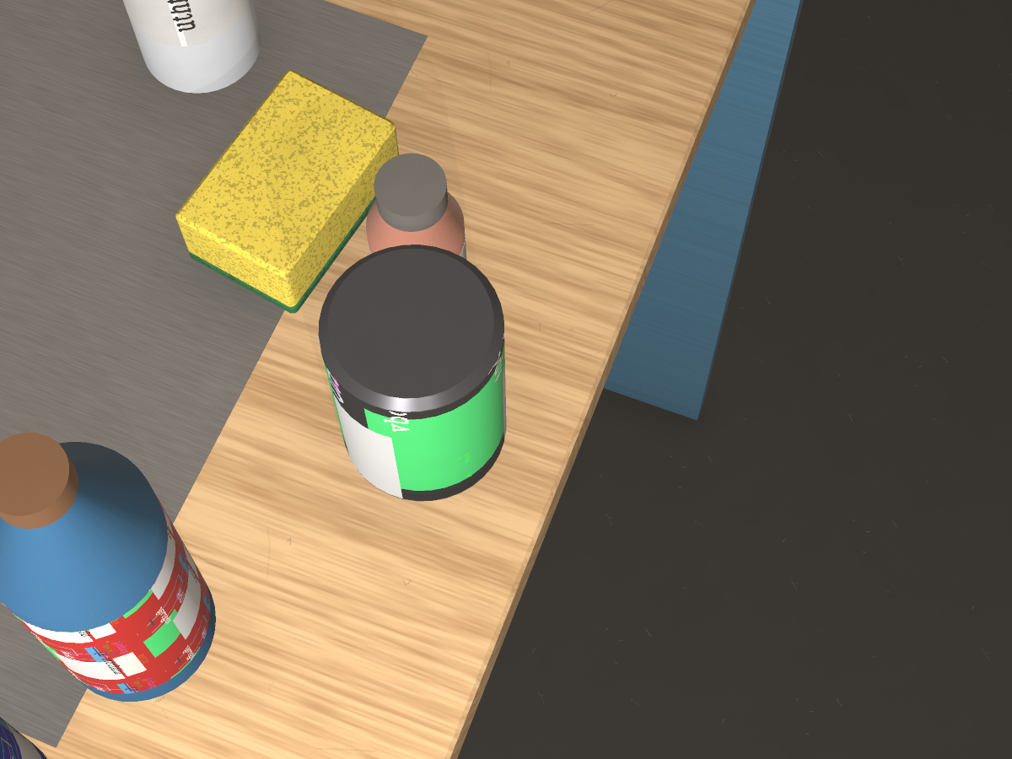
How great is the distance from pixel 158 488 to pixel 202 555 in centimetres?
3.8

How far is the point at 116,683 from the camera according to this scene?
694mm

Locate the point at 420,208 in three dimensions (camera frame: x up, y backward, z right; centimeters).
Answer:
(7.0, -69.5, -3.5)

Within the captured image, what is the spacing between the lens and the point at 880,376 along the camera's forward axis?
1736 mm

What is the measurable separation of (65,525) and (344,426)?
0.529 ft

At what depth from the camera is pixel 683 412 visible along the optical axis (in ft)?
5.62

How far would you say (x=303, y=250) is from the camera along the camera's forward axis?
76.7cm

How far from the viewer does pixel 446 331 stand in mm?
672

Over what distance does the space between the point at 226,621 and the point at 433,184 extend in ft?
0.69

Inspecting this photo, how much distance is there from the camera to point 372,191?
80.8 cm

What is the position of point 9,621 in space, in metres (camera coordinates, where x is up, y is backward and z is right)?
(-0.105, -0.739, -0.215)

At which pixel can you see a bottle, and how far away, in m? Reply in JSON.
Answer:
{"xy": [99, 568], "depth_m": 0.601}

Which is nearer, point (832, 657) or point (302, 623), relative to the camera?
point (302, 623)

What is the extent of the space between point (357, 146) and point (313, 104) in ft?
0.10

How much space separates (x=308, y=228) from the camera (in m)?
0.77

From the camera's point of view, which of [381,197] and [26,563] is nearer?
[26,563]

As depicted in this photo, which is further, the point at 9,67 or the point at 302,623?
the point at 9,67

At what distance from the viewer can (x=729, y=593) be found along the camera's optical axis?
1645mm
